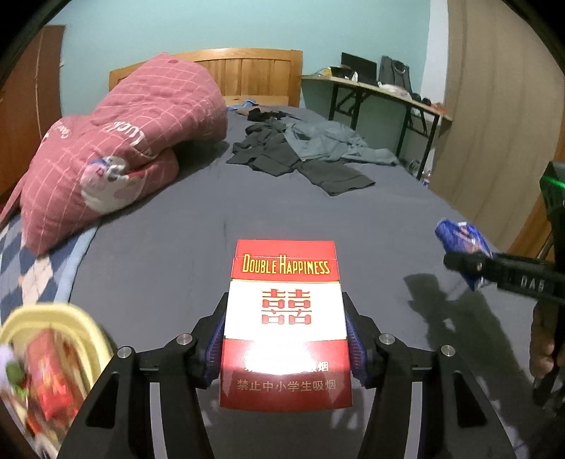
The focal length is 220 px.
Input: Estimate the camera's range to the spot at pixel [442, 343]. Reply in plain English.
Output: 0.156 metres or so.
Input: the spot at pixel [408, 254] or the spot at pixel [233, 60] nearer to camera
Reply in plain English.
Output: The spot at pixel [408, 254] is nearer.
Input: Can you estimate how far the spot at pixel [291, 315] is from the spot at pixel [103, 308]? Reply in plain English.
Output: They're about 0.203 metres apart.
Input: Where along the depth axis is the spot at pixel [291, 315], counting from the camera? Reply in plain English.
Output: Estimated at 0.097 metres.
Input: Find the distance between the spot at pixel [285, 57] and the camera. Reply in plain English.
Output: Roughly 1.144 metres from the viewpoint.
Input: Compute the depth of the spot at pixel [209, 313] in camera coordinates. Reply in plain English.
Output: The spot at pixel [209, 313] sits about 0.179 metres away.
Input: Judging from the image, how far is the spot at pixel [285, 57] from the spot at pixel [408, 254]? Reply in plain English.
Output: Around 1.619 metres.
